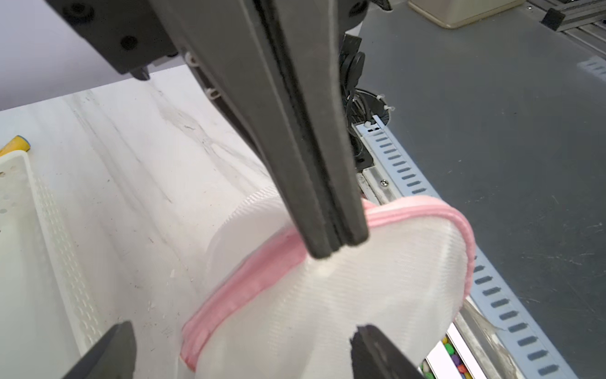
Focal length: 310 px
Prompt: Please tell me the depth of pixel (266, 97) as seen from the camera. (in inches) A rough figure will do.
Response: Approximately 3 in

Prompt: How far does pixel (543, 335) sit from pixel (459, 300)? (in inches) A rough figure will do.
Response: Approximately 9 in

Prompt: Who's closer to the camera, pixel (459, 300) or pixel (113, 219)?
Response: Pixel (459, 300)

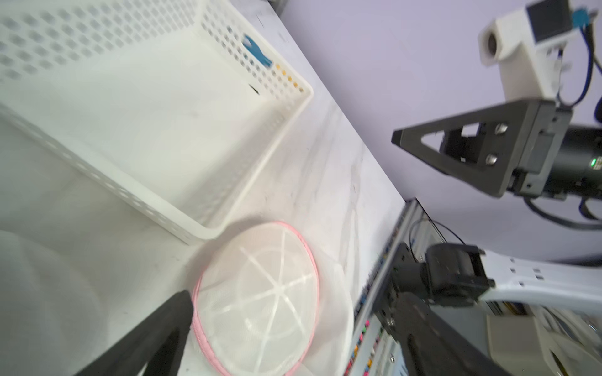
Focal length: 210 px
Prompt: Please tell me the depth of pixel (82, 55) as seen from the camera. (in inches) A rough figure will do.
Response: Approximately 10 in

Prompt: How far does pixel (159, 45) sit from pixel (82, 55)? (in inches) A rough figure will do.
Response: Approximately 4 in

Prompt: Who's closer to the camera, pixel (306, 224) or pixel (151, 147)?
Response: Pixel (151, 147)

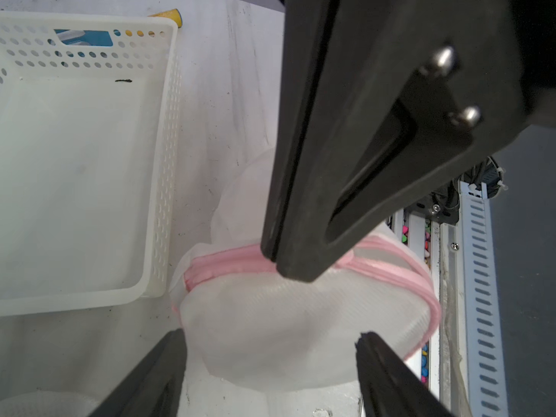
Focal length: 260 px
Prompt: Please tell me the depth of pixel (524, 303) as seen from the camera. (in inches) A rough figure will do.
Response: Approximately 13 in

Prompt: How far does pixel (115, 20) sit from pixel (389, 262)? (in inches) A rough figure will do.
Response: Approximately 17 in

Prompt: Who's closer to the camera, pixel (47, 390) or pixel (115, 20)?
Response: Pixel (47, 390)

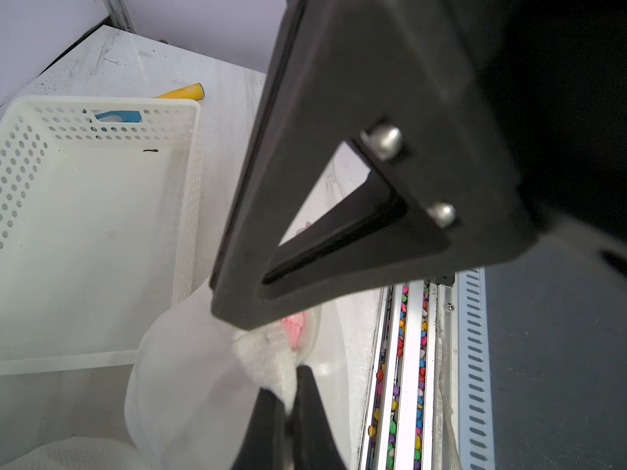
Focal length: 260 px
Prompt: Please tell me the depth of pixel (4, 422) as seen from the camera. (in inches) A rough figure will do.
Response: Approximately 10 in

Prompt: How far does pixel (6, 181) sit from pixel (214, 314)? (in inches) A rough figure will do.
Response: Approximately 18 in

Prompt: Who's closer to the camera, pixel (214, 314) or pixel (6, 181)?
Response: Pixel (214, 314)

